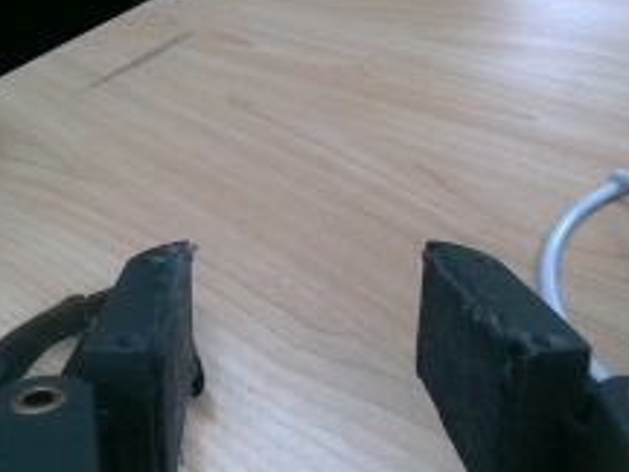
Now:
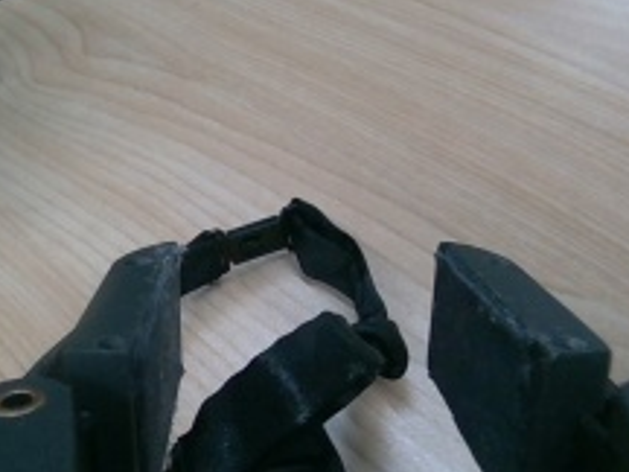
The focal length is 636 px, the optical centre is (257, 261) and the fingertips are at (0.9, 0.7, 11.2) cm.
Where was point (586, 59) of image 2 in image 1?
[374, 163]
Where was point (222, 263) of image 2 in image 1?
[85, 319]
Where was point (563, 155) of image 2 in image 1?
[345, 235]
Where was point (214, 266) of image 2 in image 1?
[79, 321]
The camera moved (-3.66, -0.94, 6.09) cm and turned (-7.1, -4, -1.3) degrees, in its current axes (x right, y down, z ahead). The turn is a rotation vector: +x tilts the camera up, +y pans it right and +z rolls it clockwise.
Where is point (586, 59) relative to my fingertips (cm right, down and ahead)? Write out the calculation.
In image 1: (374, 163)
Lens distortion: small
Without the rotation = (374, 163) rotated by (7.1, 4, 1.3) degrees = (428, 81)
Parallax in x = 428 − 586 = -158 px
Pixels from centre = 428 − 257 = 171 px
Depth = (focal length × move right − pixels from centre × move ahead) / parallax = (636 × (-3.66) − 171 × 6.09) / (-158) = (-2327.76 − 1041.39) / (-158) = -3369.15 / (-158) = 21.3 cm
Right of the camera = (x − centre x) × depth / focal length = (586 − 257) × 21.3 / 636 = 11.0 cm
Down from the camera = (y − centre y) × depth / focal length = (59 − 261) × 21.3 / 636 = -6.8 cm
Offset = (right, down, depth) − fingertips = (11.0, -6.8, 21.3) − (0.9, 0.7, 11.2) = (10.1, -7.5, 10.1) cm
Is that point where the fingertips would close? no
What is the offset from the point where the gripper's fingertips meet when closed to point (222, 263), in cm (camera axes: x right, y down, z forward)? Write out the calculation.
In image 1: (85, 319)
Lens distortion: small
Without the rotation = (85, 319) rotated by (7.1, 4, 1.3) degrees = (132, 236)
Parallax in x = 132 − 222 = -90 px
Pixels from centre = 132 − 257 = -125 px
Depth = (focal length × move right − pixels from centre × move ahead) / parallax = (636 × (-3.66) − (-125) × 6.09) / (-90) = (-2327.76 − (-761.25)) / (-90) = -1566.51 / (-90) = 17.4 cm
Right of the camera = (x − centre x) × depth / focal length = (222 − 257) × 17.4 / 636 = -1.0 cm
Down from the camera = (y − centre y) × depth / focal length = (263 − 261) × 17.4 / 636 = 0.1 cm
Offset = (right, down, depth) − fingertips = (-1.0, 0.1, 17.4) − (0.9, 0.7, 11.2) = (-1.9, -0.6, 6.2) cm
Is that point where the fingertips would close? no
